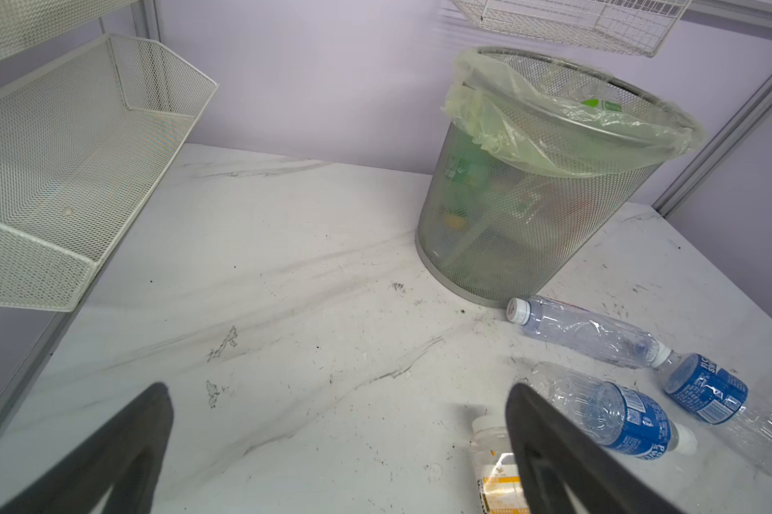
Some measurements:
**Question:** Tell me if the bin at x=542, y=165 is further right than the fingers.
**Answer:** yes

**Question:** Forward distance along the tool axis, fingertips to the bin at x=542, y=165 (mm)?
**Answer:** Still 261 mm.

